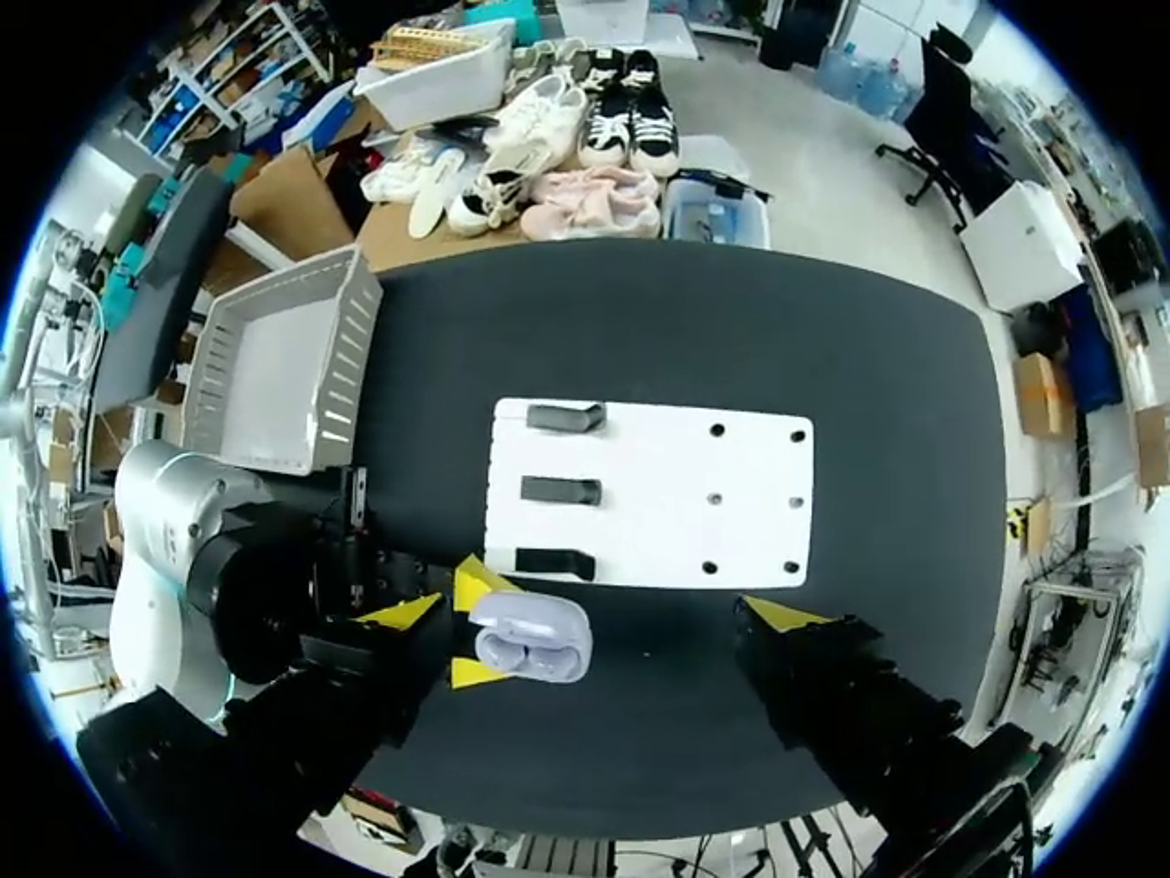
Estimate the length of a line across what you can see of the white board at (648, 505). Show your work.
True size ~ 16.0 cm
Opposite edges: (643, 586), (656, 406)
Apparent size = sqrt((656 - 643)**2 + (586 - 406)**2) = 180 px
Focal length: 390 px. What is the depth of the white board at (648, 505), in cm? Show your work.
Distance = focal length * true size / apparent size = 390 * 16.0 / 180 = 34.7 cm
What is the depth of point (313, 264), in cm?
31.7
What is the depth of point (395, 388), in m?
0.368
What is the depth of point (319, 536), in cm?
15.3
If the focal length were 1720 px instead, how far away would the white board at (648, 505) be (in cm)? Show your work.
Distance = focal length * true size / apparent size = 1720 * 16.0 / 180 = 152.9 cm
